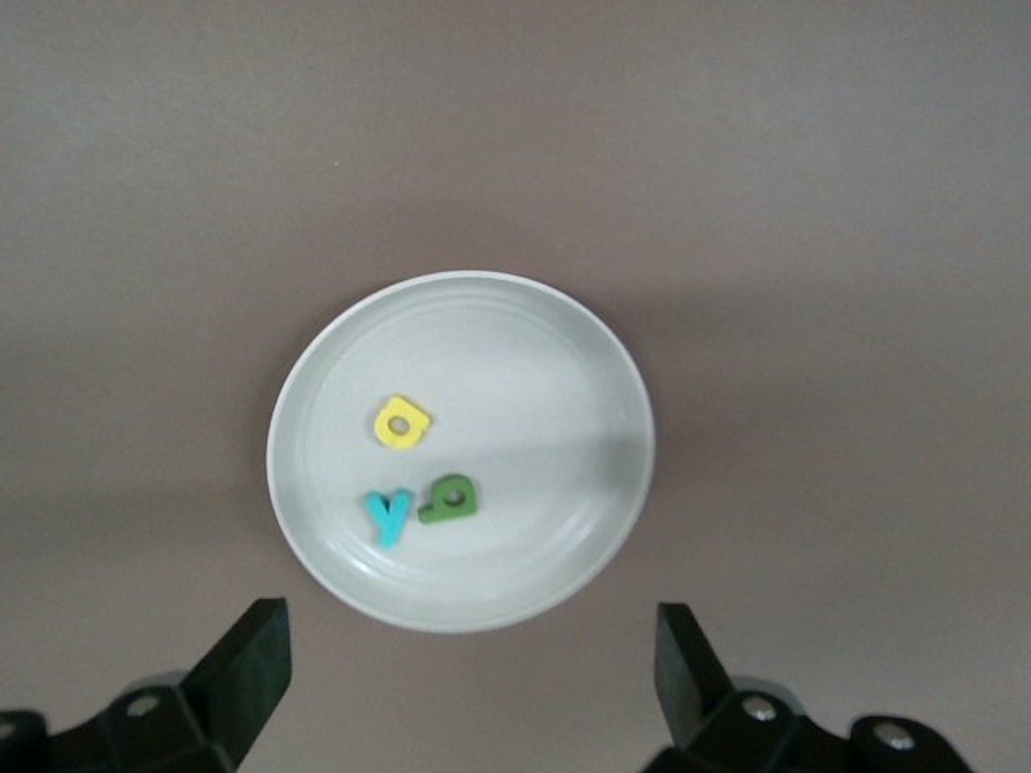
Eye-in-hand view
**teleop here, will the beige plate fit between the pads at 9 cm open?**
No

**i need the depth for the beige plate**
Maybe 32.5 cm.

